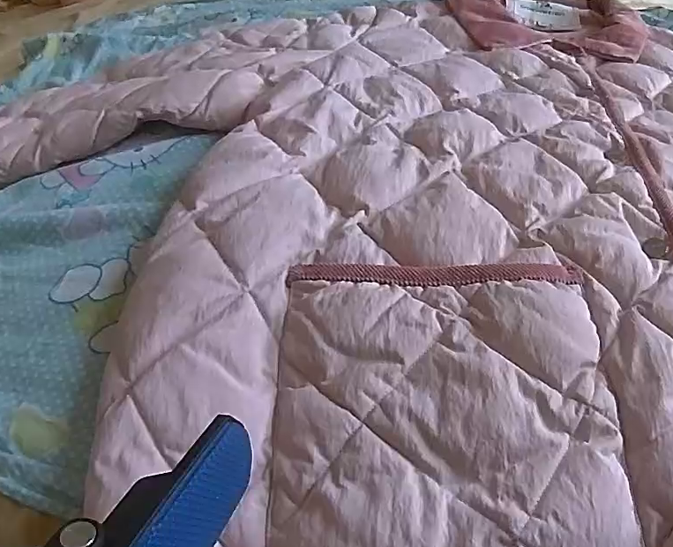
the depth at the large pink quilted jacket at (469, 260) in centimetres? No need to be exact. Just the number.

26

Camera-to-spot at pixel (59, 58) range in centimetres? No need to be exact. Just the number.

59

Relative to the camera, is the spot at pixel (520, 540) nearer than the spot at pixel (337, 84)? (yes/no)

yes

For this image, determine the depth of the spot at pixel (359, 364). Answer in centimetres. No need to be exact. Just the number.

23

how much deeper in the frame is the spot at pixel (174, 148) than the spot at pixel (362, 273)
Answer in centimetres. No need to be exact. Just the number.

15

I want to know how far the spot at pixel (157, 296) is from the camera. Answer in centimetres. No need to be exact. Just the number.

26

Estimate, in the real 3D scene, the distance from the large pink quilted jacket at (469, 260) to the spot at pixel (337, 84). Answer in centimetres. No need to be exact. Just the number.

22

